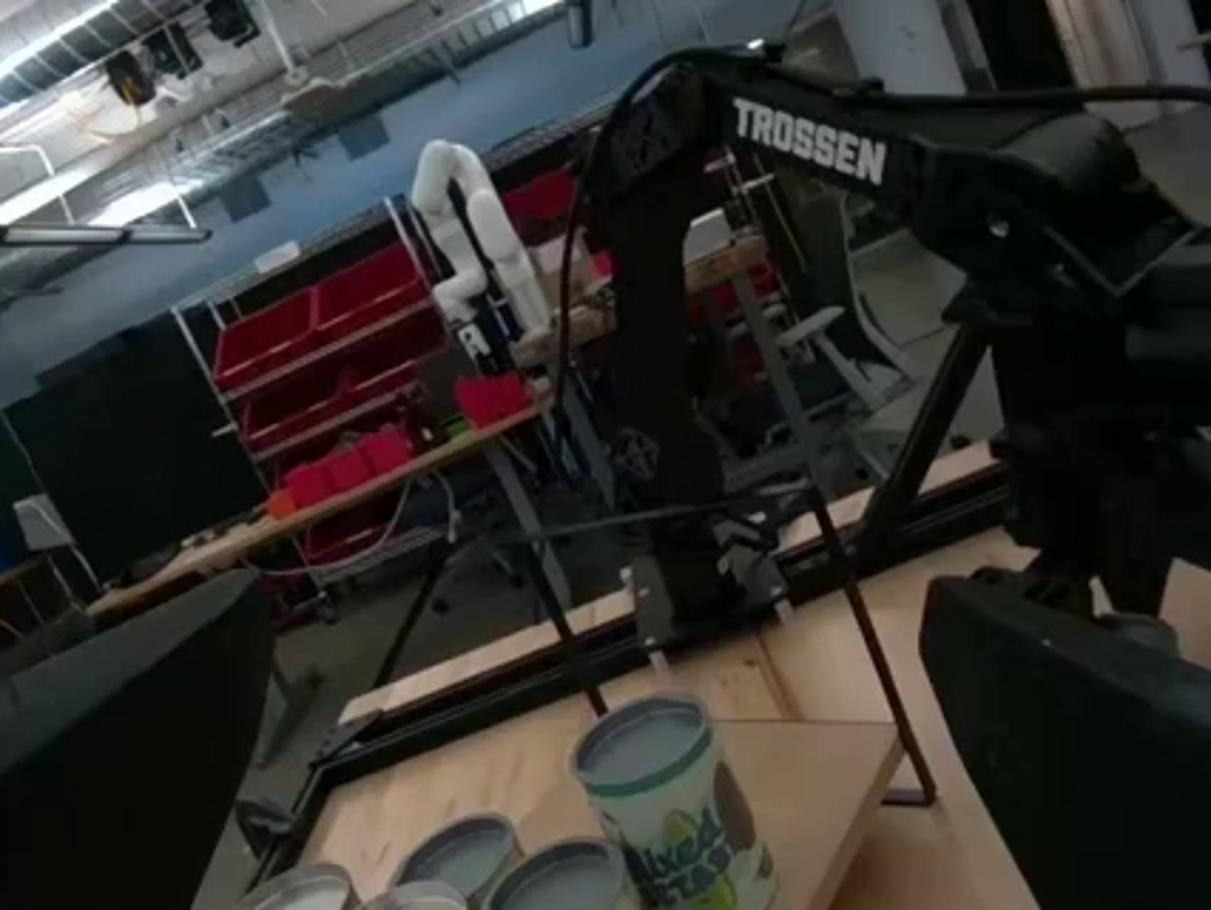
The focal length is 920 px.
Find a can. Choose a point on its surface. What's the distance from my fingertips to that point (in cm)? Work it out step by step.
Where the fingertips would meet: at (623, 625), depth ≈ 11.0 cm
Can: at (666, 797), depth ≈ 37.4 cm
Forward = object depth - fingertip depth = 37.4 - 11.0 = 26.4 cm
Right of the fingertips ≈ 4.2 cm
Down from the fingertips ≈ 11.7 cm
Straight-line distance = √(forward² + right² + down²) = √(26.4² + 4.2² + 11.7²) = 29.2 cm
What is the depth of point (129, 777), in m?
0.072
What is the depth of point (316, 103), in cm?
492.8
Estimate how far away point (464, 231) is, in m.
2.839
